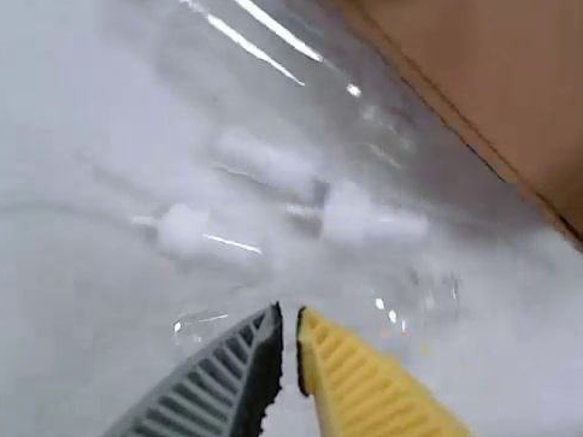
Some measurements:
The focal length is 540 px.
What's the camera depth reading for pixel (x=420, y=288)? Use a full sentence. From the look of it, pixel (x=420, y=288) is 8.4 in from the camera.
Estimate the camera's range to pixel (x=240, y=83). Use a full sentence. From the lens, pixel (x=240, y=83) is about 8.5 in away.
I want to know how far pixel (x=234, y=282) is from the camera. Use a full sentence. The camera is separated from pixel (x=234, y=282) by 9.1 in.
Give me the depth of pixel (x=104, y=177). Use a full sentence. Along the camera's viewing axis, pixel (x=104, y=177) is 9.3 in out.
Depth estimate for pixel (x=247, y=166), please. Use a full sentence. The distance between the lens and pixel (x=247, y=166) is 8.7 in.
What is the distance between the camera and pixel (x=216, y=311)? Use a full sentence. The camera is separated from pixel (x=216, y=311) by 9.3 in.
